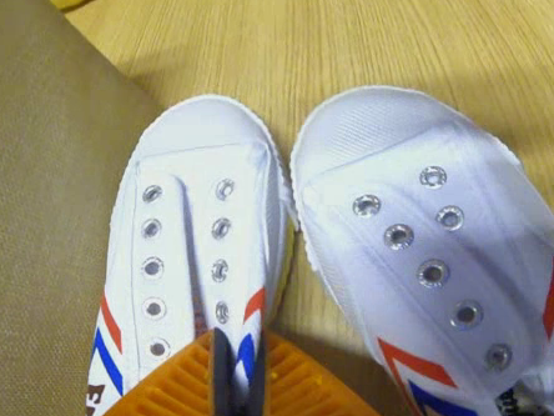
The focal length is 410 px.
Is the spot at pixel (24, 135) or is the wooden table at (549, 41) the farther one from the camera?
The more distant is the wooden table at (549, 41).
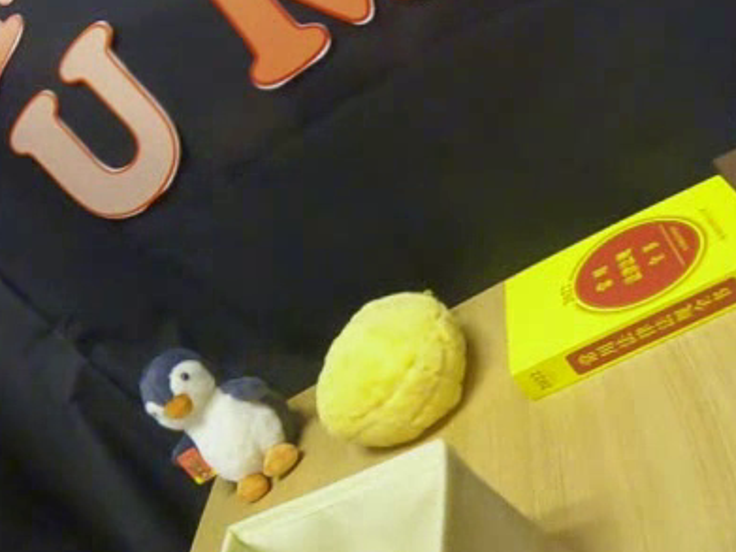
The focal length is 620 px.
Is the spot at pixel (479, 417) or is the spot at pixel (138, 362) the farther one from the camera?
The more distant is the spot at pixel (138, 362).
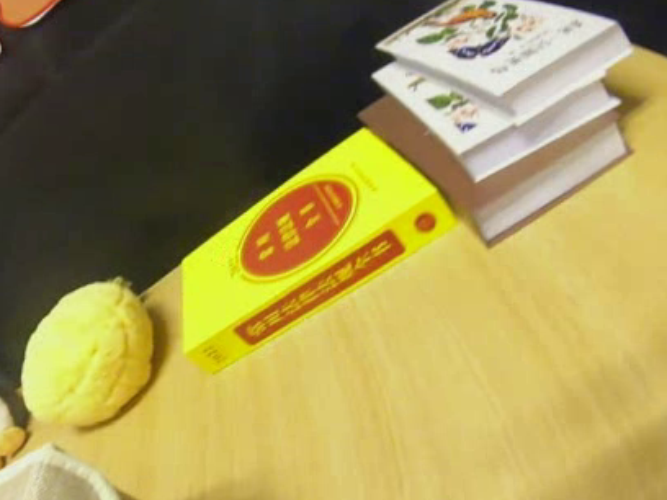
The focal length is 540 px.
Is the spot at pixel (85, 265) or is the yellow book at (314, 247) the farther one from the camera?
The more distant is the spot at pixel (85, 265).
